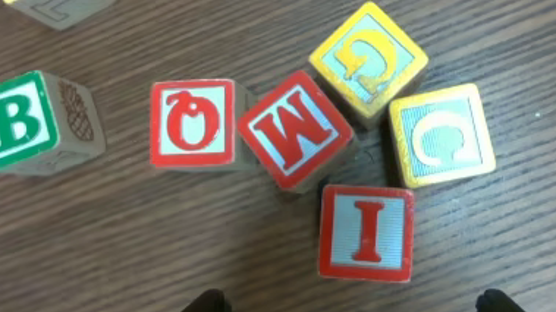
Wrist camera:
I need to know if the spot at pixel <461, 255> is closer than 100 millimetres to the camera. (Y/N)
N
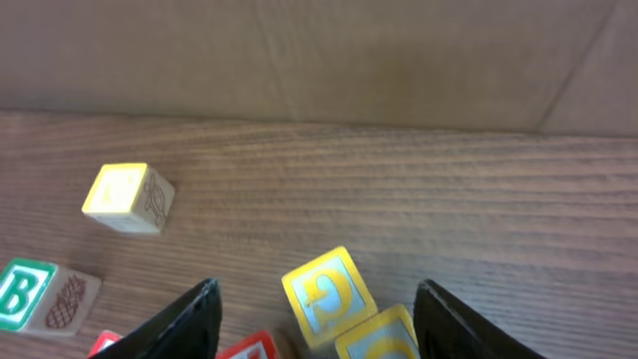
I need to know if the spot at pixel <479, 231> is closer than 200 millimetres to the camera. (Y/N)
Y
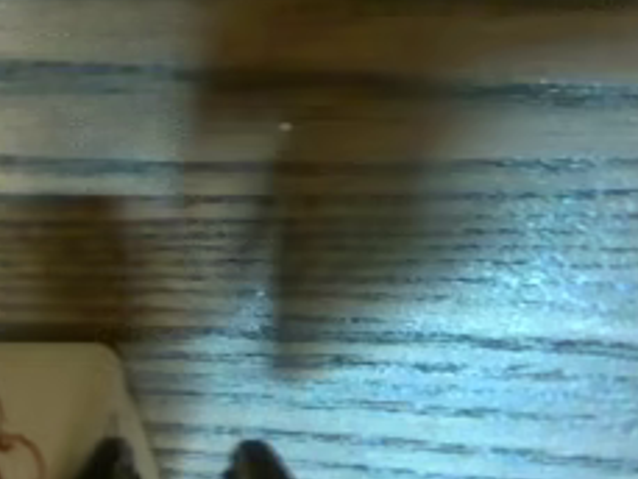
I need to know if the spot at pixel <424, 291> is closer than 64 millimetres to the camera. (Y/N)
N
